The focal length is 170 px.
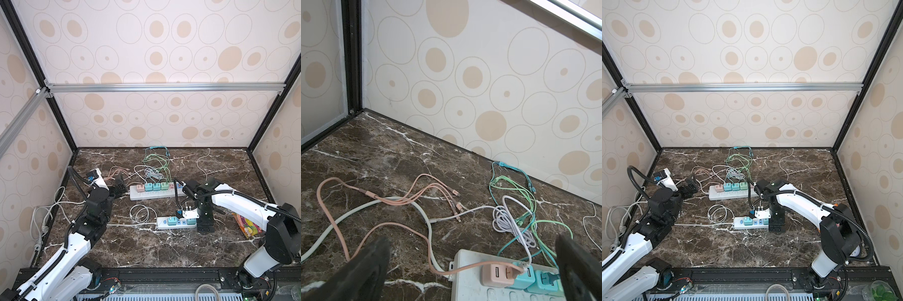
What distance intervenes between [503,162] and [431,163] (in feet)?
0.88

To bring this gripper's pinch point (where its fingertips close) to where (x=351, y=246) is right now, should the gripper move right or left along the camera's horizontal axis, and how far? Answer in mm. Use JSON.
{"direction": "left", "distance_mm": 174}

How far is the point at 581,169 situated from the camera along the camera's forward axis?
0.57 metres

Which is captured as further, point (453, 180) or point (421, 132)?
point (421, 132)

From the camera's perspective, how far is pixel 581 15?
33.0cm

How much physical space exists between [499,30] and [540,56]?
0.12 m

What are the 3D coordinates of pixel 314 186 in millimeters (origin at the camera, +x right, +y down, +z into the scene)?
(-256, 64, 356)

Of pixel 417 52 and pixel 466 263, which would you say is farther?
pixel 417 52

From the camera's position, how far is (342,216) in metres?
0.32

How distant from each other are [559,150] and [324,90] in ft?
2.39

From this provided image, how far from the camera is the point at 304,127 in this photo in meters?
0.47

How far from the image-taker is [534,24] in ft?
1.27

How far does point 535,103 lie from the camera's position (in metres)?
0.49

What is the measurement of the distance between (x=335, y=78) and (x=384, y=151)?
23.9cm

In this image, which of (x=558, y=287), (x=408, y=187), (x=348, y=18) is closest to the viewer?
(x=558, y=287)

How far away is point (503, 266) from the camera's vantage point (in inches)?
10.26

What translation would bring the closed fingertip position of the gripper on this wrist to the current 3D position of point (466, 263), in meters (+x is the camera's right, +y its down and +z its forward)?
(0.016, 0.136, 0.204)

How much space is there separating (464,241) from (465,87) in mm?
389

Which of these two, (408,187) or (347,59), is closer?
(408,187)

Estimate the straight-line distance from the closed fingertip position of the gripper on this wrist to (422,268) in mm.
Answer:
260

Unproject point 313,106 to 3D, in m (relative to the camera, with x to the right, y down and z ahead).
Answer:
(-0.344, -0.104, 0.475)

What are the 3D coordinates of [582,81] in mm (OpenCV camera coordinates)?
(365, -179, 423)

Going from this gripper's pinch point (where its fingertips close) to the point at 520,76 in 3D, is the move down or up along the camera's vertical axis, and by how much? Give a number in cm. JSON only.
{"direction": "up", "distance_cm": 24.7}

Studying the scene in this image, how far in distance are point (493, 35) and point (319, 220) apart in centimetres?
51.9

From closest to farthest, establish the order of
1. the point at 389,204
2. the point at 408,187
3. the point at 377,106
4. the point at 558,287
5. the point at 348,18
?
the point at 558,287 < the point at 389,204 < the point at 408,187 < the point at 348,18 < the point at 377,106

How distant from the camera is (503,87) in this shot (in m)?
0.48

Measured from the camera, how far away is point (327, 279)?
264 millimetres
